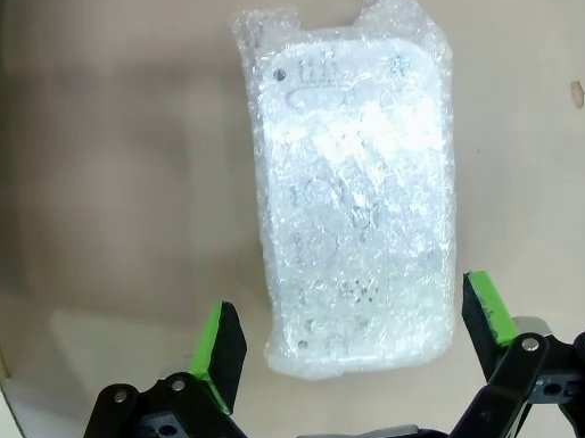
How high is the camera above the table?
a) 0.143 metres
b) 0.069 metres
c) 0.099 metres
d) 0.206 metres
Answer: d
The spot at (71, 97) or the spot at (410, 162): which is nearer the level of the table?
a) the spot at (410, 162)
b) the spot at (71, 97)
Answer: b
